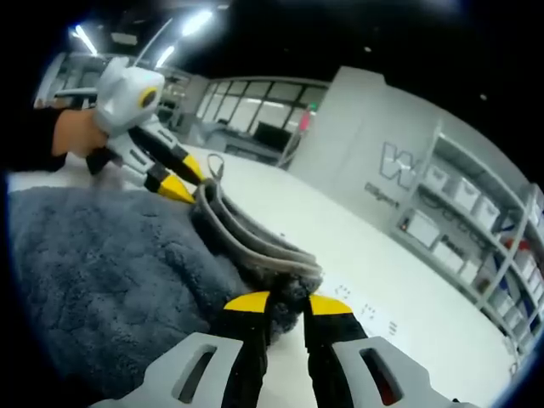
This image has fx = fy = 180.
Looking through the camera, the spot at pixel x=314, y=279 is about 10.9cm away.
Looking through the camera, the spot at pixel x=210, y=230 is about 12.9cm away.
Looking through the camera, the spot at pixel x=409, y=199 is about 143.6cm away.
Looking through the camera, the spot at pixel x=160, y=84 is about 12.7cm away.
Looking through the camera, the spot at pixel x=193, y=133 is about 215.4cm away.
Looking through the camera, the spot at pixel x=412, y=290 is about 28.8cm away.
Measured from the camera, the spot at pixel x=246, y=87 is 403.8cm away.
